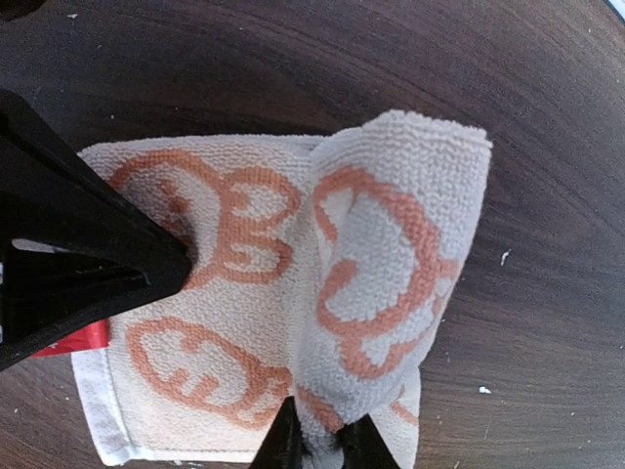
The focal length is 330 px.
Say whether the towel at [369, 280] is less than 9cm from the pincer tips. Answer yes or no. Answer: yes
